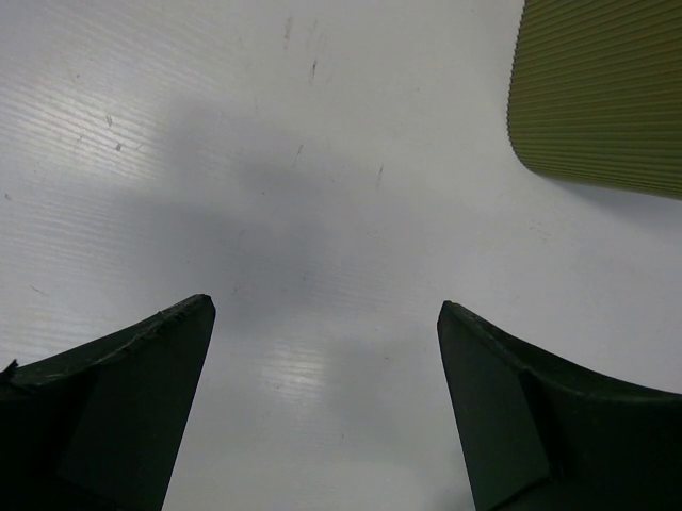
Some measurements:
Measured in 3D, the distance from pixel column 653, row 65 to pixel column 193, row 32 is 26.0 cm.
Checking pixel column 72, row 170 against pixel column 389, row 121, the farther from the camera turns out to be pixel column 389, row 121.
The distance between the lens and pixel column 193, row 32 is 24.3 cm.
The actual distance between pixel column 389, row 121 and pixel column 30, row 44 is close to 21.5 cm.
